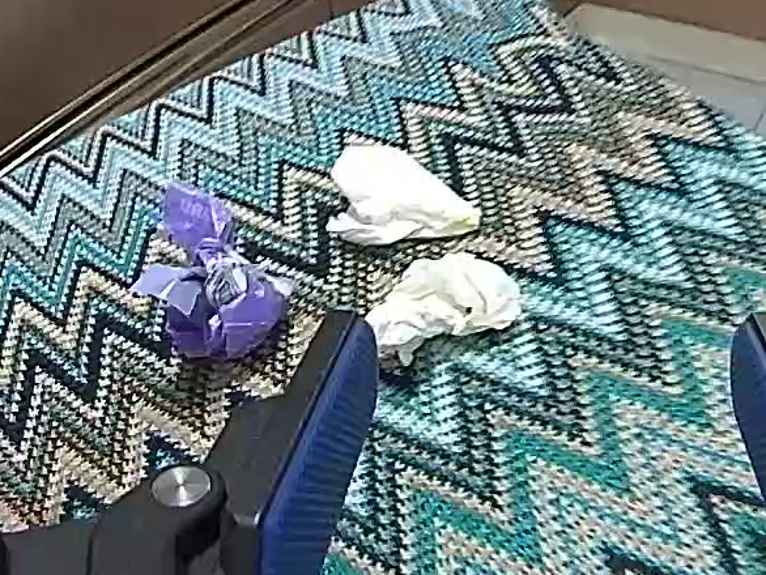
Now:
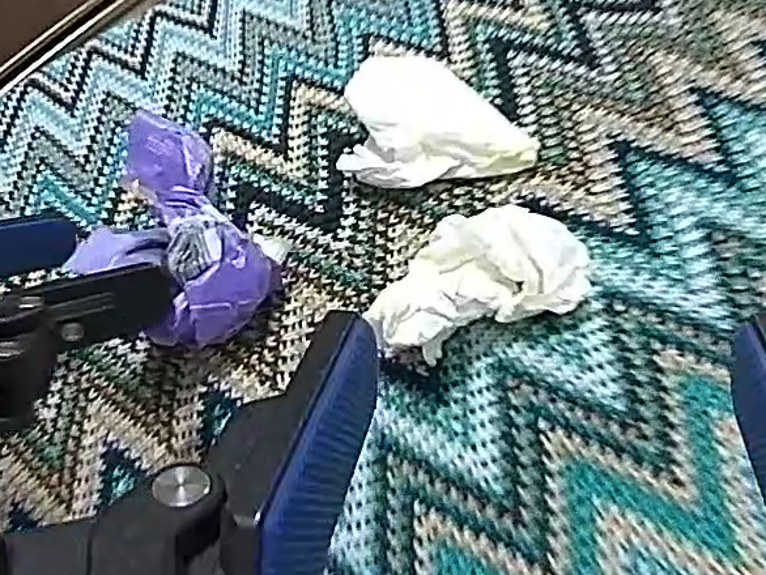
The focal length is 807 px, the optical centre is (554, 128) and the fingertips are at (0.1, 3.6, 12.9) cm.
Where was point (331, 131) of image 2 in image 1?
[318, 203]
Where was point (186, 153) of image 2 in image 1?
[212, 213]
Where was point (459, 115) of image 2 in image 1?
[420, 190]
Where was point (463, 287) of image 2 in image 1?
[429, 310]
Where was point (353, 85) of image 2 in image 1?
[334, 168]
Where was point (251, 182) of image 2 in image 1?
[256, 241]
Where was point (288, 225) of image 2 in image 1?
[289, 273]
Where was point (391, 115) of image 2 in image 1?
[366, 190]
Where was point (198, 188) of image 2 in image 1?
[224, 239]
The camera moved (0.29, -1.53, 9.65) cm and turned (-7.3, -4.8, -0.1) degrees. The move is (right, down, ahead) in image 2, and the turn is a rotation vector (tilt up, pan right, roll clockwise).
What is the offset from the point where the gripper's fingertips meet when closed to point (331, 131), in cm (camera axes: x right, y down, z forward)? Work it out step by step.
Match in image 1: (318, 203)
Lens distortion: too large to triangulate
Depth ≈ 32.6 cm
Right of the camera ≈ -9.3 cm
Down from the camera ≈ 0.1 cm
Offset = (right, down, depth) - fingertips = (-9.3, 0.1, 32.6) - (0.1, 3.6, 12.9) = (-9.4, -3.5, 19.7) cm
Between the fingers? no
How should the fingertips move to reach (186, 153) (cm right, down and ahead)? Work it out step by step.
Match in image 1: (212, 213)
Lens distortion: large, but it mostly cancels out here
Without the rotation = (212, 213) rotated by (7.3, 4.8, 0.1) degrees = (291, 108)
Disparity in x = 291 - 186 = 105 px
Pixels from centre = 291 - 554 = -263 px
Depth = (focal length × move right - pixels from centre × move ahead) / disparity = (807 × 0.29 - (-263) × 9.65) / 105 = (234.03 - (-2537.95)) / 105 = 2771.98 / 105 = 26.4 cm
Right of the camera ≈ -13.0 cm
Down from the camera ≈ 0.9 cm
Offset = (right, down, depth) - fingertips = (-13.0, 0.9, 26.4) - (0.1, 3.6, 12.9) = (-13.1, -2.7, 13.5) cm
Between the fingers? no
